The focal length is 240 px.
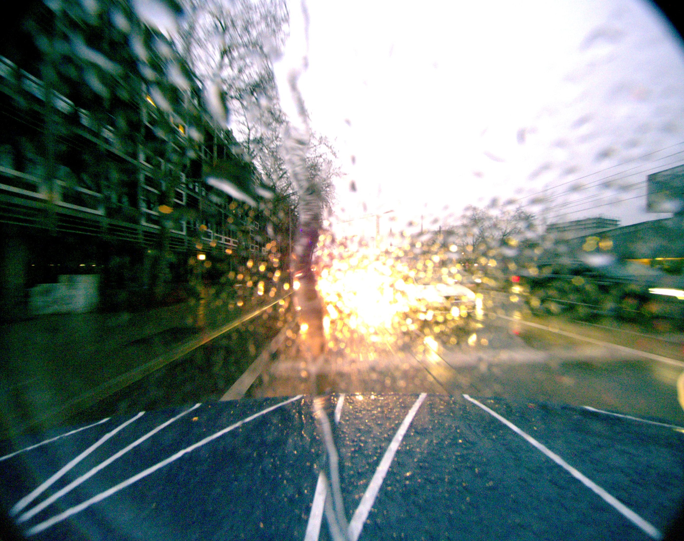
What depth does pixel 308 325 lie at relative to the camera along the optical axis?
21.9 ft

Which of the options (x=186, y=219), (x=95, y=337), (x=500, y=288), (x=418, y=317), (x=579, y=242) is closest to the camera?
(x=95, y=337)

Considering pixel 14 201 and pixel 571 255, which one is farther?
pixel 571 255

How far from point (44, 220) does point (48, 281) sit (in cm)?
630

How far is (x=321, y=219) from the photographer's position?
109ft

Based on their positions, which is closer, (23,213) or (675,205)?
(23,213)

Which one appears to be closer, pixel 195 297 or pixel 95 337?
pixel 95 337

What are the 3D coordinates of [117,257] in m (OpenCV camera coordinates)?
(-19.90, -1.42, 21.11)

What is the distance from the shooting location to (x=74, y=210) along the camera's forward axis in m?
11.3

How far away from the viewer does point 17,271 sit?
408 inches

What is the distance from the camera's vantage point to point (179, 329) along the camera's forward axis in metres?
6.55

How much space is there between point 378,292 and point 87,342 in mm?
15903

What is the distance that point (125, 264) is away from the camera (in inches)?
831

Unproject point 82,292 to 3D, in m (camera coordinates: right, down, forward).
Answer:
(-8.87, 0.66, 8.16)

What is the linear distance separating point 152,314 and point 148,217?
502 inches

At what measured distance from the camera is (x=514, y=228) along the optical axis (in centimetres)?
7314

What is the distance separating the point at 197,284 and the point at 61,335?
18519 millimetres

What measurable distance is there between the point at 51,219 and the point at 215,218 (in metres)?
15.4

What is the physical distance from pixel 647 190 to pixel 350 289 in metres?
46.1

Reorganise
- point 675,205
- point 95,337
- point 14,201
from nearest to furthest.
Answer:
point 95,337
point 14,201
point 675,205

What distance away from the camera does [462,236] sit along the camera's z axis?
223ft

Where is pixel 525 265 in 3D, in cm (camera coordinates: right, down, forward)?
(4005, -165, 5284)

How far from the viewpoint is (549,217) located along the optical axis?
42.7 ft
